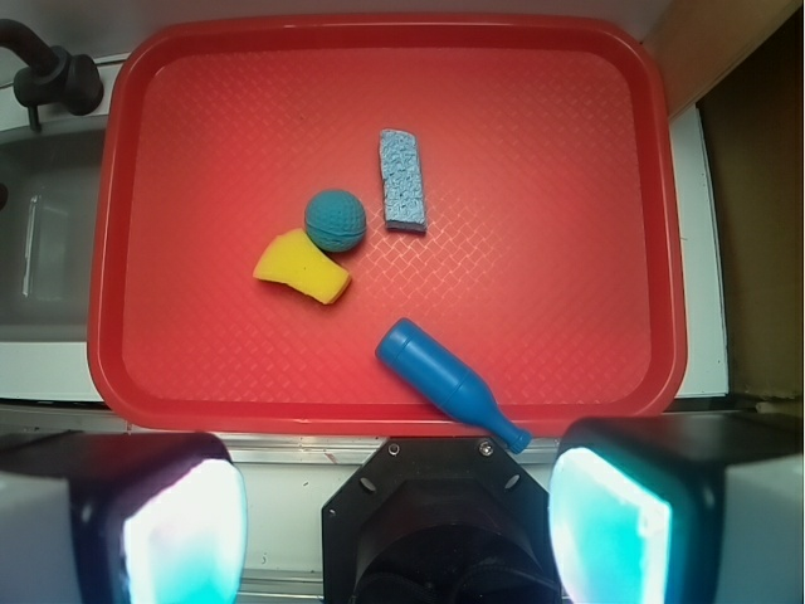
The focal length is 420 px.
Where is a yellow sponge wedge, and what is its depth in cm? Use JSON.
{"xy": [299, 267], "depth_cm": 27.1}
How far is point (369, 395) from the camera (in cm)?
28.9
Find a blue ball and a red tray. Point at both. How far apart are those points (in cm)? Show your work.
Blue ball: at (336, 220), depth ≈ 27.1 cm
Red tray: at (376, 32), depth ≈ 30.9 cm
Gap across the image ≈ 15.7 cm
Depth gap = 30.9 - 27.1 = 3.8 cm
Distance = √(gap across the image² + depth gap²) = √(15.7² + 3.8²) = 16.2 cm
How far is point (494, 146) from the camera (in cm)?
30.4
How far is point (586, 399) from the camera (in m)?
0.28
